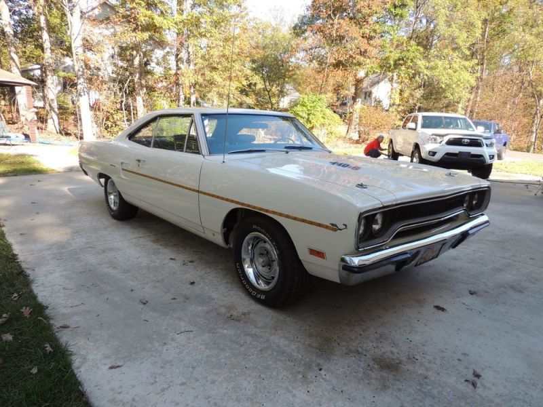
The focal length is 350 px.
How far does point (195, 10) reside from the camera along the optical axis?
1468 cm

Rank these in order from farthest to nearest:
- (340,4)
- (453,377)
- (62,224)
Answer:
(340,4) > (62,224) > (453,377)

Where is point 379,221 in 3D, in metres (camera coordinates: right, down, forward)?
(0.73, 0.12, 2.39)

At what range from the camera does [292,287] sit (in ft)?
8.75

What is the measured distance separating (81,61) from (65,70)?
9568 millimetres

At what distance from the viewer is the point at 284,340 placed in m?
2.50

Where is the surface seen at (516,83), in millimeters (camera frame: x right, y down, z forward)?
(19607, -9627, 28188)

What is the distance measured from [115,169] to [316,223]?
3346mm

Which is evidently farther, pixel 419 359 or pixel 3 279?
pixel 3 279

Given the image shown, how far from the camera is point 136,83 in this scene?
53.7 feet

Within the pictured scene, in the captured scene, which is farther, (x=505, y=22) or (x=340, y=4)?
(x=505, y=22)

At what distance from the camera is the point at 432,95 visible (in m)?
31.2

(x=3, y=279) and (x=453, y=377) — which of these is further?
(x=3, y=279)

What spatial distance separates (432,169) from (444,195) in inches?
27.7

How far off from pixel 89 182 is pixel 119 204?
3.49 m

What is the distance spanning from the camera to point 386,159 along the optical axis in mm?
3865

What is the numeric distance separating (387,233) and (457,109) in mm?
33439

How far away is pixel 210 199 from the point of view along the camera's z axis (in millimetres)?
3146

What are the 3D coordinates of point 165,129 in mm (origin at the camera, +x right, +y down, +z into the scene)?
(-1212, -853, 4051)

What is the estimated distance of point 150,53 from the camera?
663 inches

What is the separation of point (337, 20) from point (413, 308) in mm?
18472

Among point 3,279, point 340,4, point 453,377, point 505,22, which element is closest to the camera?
point 453,377

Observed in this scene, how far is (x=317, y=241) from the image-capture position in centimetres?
233
